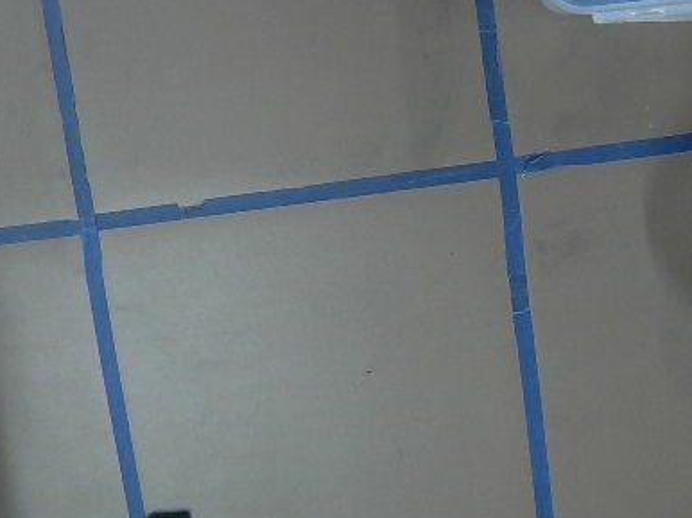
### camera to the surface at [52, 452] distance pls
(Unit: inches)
20.4 in

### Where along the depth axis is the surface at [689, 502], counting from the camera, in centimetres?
49.0 cm

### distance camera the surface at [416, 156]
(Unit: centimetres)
46.8 cm

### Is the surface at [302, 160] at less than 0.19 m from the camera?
No

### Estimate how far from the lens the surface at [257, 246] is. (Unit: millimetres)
484 mm

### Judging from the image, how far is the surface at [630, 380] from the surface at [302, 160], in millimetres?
229 mm

